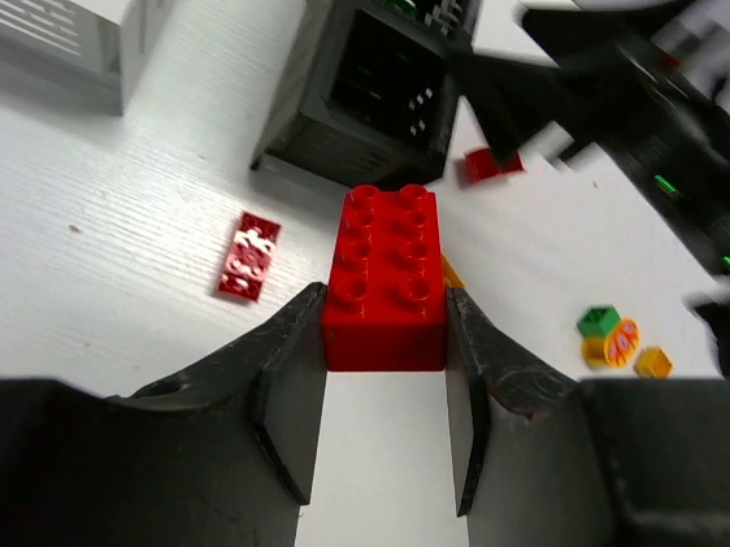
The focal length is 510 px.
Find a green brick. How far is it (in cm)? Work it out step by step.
Location: (599, 320)
Opposite edges: (581, 333), (614, 310)
Span in pixels = sqrt((614 - 581)**2 + (333 - 310)**2) = 40 px
Physical span ~ 4.3 cm
Depth = focal length * physical span / span in pixels = 510 * 4.3 / 40 = 54.8 cm
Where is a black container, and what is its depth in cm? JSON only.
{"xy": [368, 98], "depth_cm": 42.6}
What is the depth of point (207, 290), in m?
0.385
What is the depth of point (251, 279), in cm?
38.3
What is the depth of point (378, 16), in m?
0.338
